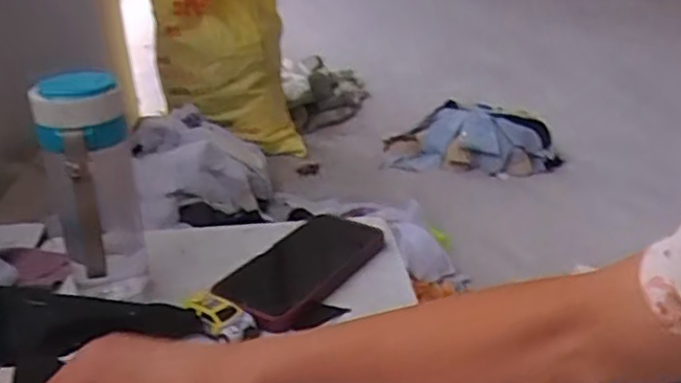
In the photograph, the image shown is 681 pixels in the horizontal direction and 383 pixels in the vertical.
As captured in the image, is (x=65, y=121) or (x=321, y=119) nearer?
(x=65, y=121)

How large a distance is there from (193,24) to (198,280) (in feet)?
4.72

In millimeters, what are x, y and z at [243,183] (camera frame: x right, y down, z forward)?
(-223, -18, 1551)

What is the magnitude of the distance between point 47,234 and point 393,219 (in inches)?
30.88

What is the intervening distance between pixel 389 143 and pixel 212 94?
0.50 meters

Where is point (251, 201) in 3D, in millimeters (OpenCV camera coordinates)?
(-205, 23, 1563)

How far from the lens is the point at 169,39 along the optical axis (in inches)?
72.73

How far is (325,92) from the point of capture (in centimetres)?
227.3

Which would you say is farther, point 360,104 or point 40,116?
point 360,104

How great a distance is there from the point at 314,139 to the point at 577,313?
171.0 centimetres

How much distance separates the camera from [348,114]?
2.22 m

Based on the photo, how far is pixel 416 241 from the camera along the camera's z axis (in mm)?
1319

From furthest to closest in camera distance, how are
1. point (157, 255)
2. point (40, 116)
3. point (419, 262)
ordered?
point (419, 262)
point (157, 255)
point (40, 116)

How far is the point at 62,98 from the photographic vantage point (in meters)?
0.48

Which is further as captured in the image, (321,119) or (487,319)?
(321,119)

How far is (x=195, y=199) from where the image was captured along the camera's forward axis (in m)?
1.34

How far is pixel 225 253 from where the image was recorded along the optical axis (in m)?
0.64

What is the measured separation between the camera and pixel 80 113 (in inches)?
19.43

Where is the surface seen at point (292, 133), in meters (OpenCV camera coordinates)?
(-0.139, -0.170, 1.974)

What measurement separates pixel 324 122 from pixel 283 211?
1.871 ft

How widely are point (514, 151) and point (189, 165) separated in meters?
0.84

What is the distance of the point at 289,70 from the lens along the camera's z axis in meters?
2.30

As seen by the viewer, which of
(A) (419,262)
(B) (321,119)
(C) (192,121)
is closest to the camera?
(A) (419,262)
